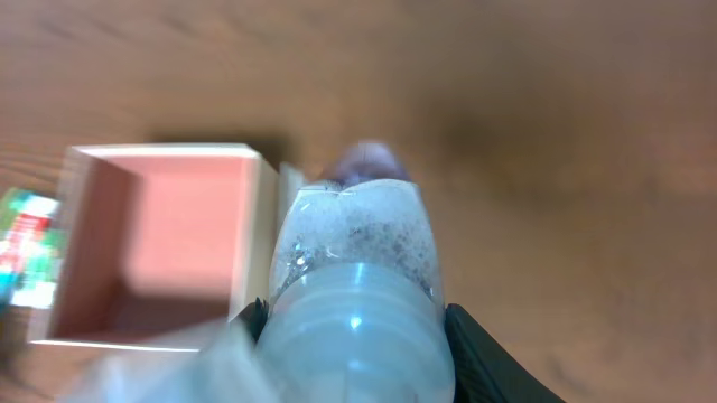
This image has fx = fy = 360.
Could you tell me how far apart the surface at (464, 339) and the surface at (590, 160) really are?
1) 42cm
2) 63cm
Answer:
1
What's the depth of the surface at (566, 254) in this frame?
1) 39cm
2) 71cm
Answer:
1
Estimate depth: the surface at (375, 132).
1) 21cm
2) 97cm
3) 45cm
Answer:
3
